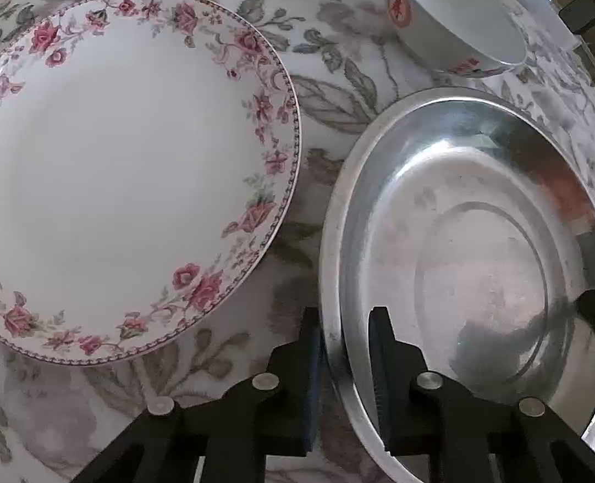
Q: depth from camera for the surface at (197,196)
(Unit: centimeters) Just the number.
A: 14.0
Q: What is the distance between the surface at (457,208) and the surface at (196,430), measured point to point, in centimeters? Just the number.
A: 17.1
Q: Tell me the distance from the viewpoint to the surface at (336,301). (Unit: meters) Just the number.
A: 0.113
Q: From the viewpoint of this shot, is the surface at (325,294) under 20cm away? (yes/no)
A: Yes
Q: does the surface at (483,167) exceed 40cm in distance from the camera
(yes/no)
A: No
